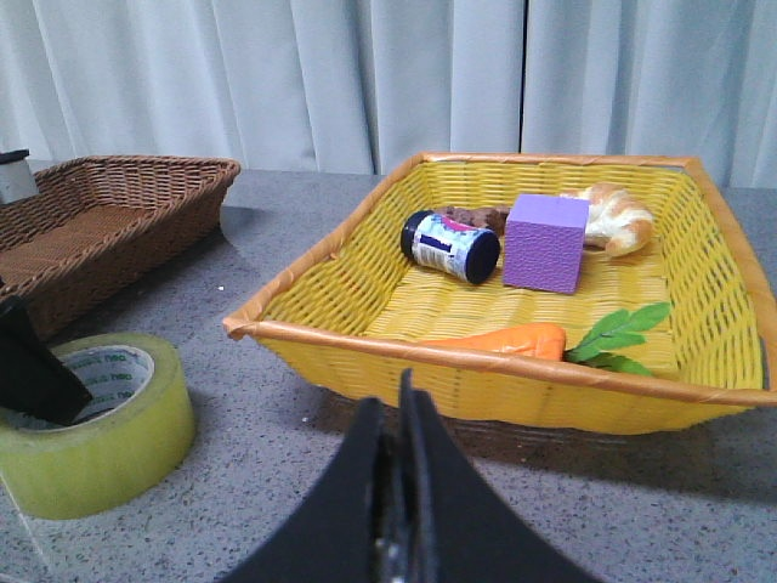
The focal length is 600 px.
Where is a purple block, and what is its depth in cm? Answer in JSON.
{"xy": [546, 225], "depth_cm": 46.4}
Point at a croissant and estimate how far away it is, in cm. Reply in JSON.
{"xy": [619, 227], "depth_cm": 51.4}
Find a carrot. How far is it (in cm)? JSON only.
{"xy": [538, 339], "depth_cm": 35.4}
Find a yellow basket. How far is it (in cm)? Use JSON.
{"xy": [346, 315], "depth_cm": 44.3}
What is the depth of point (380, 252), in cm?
51.7
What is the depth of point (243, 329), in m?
0.334
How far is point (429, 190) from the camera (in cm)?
63.1
